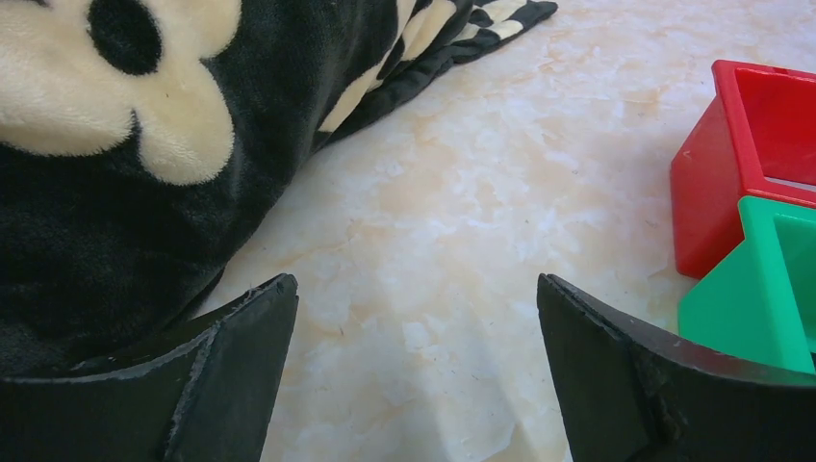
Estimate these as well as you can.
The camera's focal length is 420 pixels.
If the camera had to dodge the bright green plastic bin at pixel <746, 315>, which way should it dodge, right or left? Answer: left
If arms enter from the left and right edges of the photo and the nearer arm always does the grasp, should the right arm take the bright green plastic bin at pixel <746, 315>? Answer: yes
